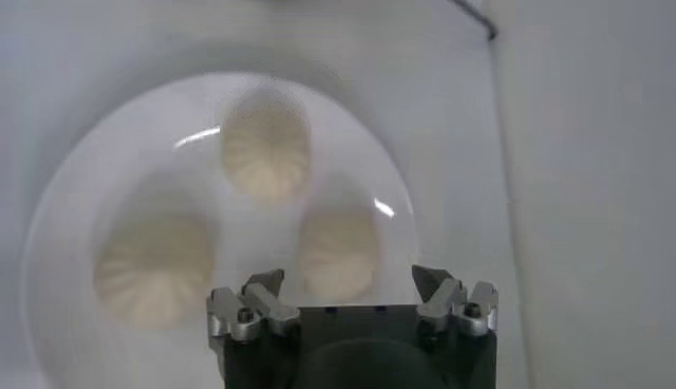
Report the point-to-point distance between the surface at (259, 236) and the surface at (22, 187).
Around 7.0 inches

Would the surface at (22, 187) be farther from the viewpoint than the surface at (600, 88)?
No

Give the depth of the surface at (630, 278) relative to the camera.
Around 13.1 inches

Camera-to-surface at (269, 96) range?
Around 12.5 inches

